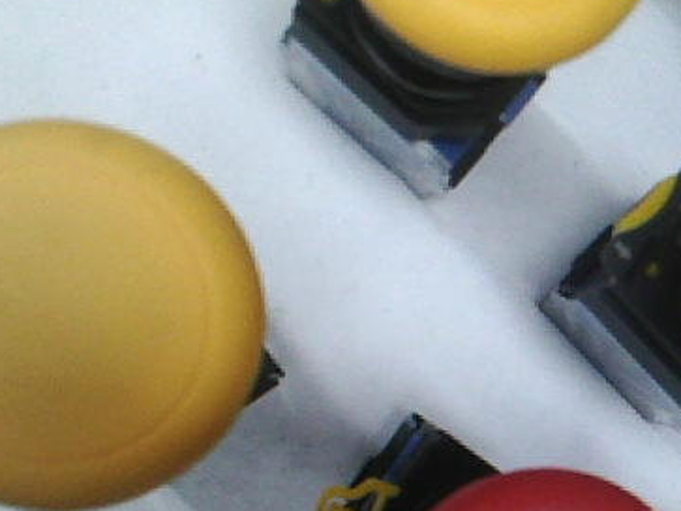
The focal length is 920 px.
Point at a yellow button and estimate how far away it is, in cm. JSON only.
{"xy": [60, 318], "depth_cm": 8.8}
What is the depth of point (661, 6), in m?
0.180
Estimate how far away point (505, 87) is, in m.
0.138
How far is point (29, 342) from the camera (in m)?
0.087
